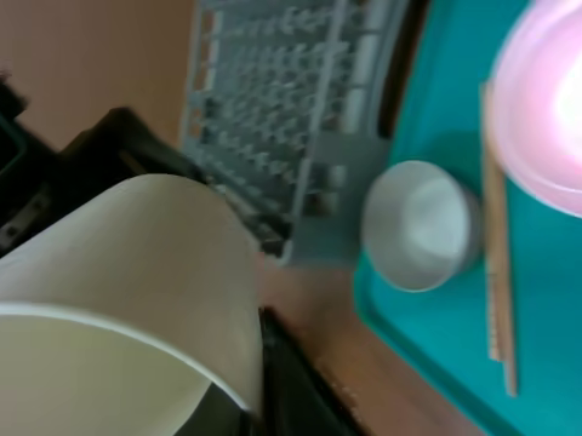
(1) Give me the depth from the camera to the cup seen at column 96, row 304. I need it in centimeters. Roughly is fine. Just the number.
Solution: 6
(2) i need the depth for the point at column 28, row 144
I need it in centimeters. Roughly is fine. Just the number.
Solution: 20
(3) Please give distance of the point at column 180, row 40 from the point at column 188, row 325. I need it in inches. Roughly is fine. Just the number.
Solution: 36
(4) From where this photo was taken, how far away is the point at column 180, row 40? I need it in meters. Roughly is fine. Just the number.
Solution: 0.85
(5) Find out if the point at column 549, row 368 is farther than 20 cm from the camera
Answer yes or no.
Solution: Yes.
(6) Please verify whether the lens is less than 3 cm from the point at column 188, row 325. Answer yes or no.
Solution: No.
